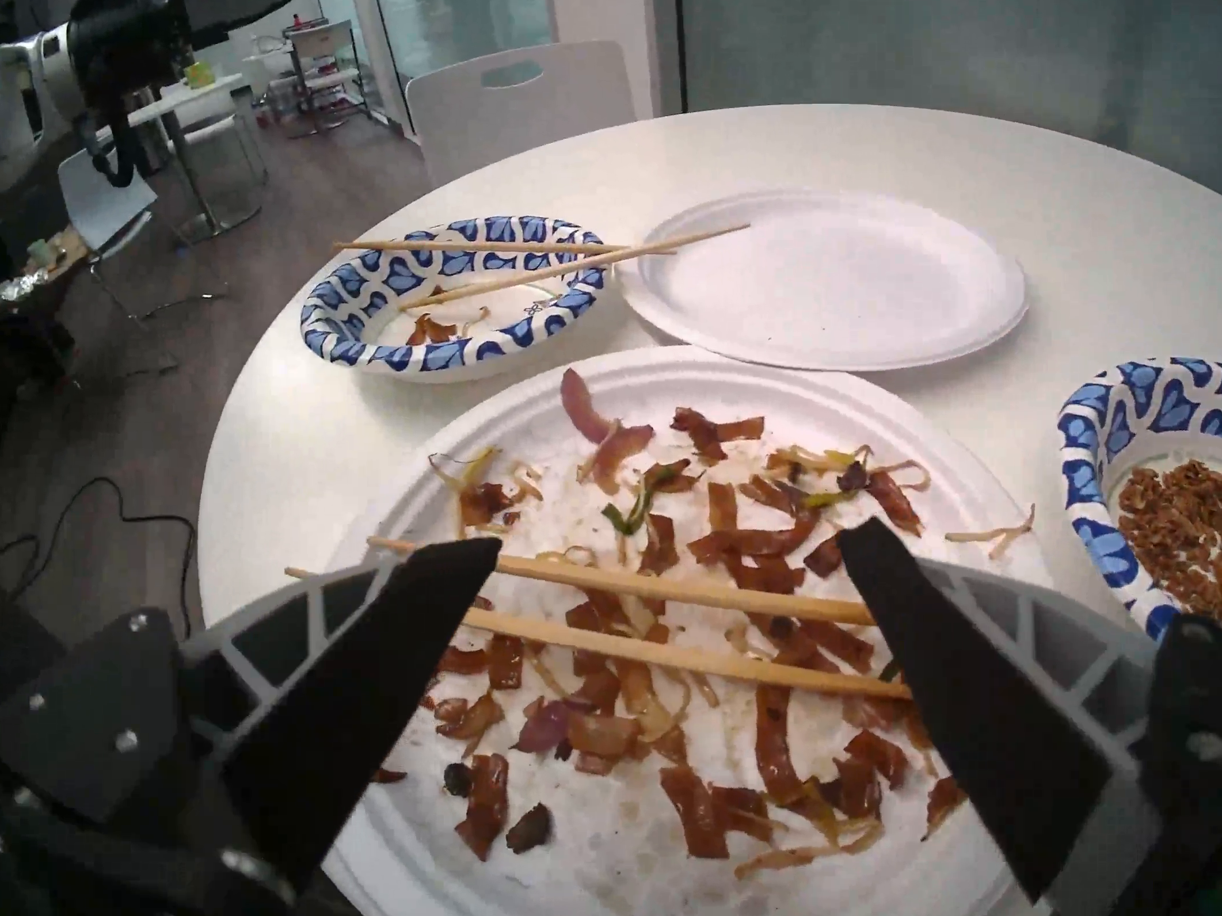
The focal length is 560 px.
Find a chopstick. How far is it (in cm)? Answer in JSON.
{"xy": [446, 297], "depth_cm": 35.6}
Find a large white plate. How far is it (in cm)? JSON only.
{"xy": [609, 900], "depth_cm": 12.9}
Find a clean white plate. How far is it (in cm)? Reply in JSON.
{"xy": [835, 282], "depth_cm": 36.8}
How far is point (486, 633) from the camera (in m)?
0.20
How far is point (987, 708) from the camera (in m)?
0.07
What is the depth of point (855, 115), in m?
0.68
